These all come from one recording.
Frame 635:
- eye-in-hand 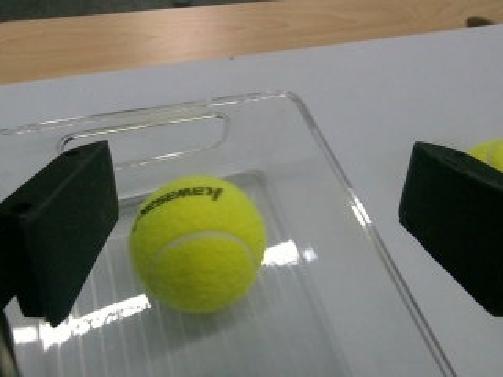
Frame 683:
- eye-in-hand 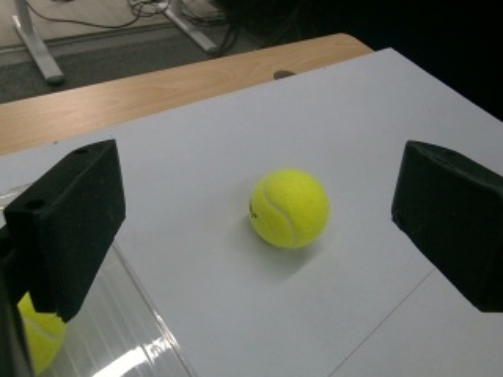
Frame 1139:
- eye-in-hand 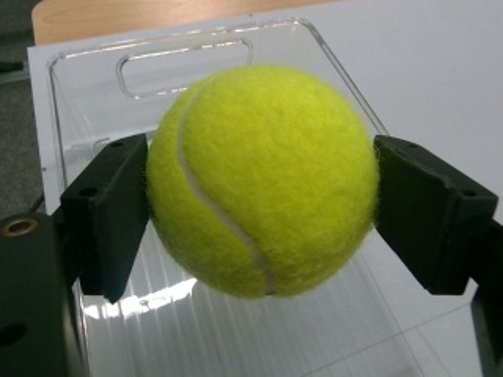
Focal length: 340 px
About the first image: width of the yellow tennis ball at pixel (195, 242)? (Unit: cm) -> I'd estimate 6.2 cm.
